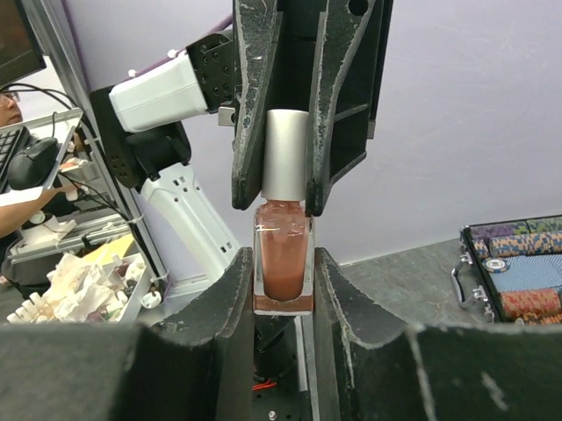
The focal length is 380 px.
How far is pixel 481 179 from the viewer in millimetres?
776

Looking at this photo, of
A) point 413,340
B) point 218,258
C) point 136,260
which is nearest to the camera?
point 413,340

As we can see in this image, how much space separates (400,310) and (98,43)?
0.684 meters

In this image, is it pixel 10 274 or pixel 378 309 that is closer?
pixel 378 309

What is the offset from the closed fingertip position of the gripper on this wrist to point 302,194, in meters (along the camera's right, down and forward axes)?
(0.005, -0.023, -0.022)

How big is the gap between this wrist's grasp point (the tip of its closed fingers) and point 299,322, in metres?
0.526

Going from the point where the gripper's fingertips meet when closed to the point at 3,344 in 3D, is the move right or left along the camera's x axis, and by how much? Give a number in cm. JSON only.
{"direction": "left", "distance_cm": 2.7}

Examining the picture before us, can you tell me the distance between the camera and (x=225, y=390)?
0.068 metres

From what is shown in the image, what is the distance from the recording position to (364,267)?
0.737m

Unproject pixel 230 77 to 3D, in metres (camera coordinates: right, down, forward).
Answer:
(-0.039, -0.104, 0.298)

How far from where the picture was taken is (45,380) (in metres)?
0.031

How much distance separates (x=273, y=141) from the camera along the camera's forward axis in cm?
12.6

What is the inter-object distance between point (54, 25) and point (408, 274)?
0.735 meters

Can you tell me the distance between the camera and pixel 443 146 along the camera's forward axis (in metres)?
0.746

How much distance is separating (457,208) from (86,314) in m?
0.792

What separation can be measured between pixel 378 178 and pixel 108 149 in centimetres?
51.3

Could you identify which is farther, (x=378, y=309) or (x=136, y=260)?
(x=136, y=260)

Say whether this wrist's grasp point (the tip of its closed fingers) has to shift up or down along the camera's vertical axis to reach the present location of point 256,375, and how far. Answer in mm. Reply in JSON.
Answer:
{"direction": "down", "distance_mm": 213}

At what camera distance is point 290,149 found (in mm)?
125

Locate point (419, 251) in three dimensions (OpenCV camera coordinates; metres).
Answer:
(0.273, 0.080, 0.739)

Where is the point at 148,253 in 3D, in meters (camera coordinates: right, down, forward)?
(-0.279, 0.092, 0.809)

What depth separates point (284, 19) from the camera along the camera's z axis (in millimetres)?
162

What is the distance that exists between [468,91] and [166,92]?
0.585 metres

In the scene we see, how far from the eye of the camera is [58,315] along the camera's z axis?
735mm

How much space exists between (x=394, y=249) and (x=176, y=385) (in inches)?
33.11

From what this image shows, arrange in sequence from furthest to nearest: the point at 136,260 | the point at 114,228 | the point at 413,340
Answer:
1. the point at 114,228
2. the point at 136,260
3. the point at 413,340

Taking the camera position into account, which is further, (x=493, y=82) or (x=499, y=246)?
(x=493, y=82)
